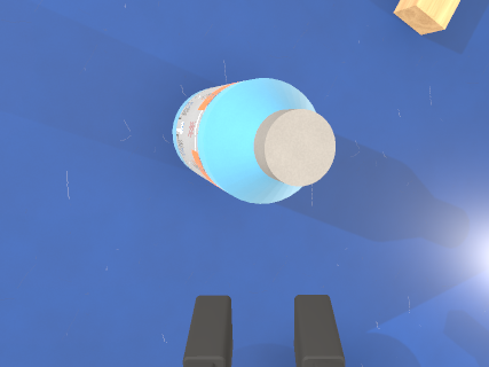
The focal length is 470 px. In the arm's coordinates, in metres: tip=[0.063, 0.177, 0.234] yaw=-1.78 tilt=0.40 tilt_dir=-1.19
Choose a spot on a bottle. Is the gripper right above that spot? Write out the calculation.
Bottle: at (254, 139)
Spot straight below the gripper: (175, 209)
Error right in the image ≈ 0.016 m
Error up in the image ≈ 0.051 m
Image right, in the arm's axes = (cos(yaw), sin(yaw)) = (cos(-1.78), sin(-1.78)) = (-0.208, -0.978)
Image up, in the arm's axes = (-sin(yaw), cos(yaw)) = (0.978, -0.208)
Move = error right · image right + error up · image up = 0.016 · (-0.208, -0.978) + 0.051 · (0.978, -0.208) = (0.047, -0.026) m
Target = tip + move = (0.063, 0.177) + (0.047, -0.026) = (0.110, 0.151) m
Length of the move = √(0.047² + (-0.026)²) = 0.054 m
Lined up (within 0.02 m)? 0.054 ≥ 0.02, so no
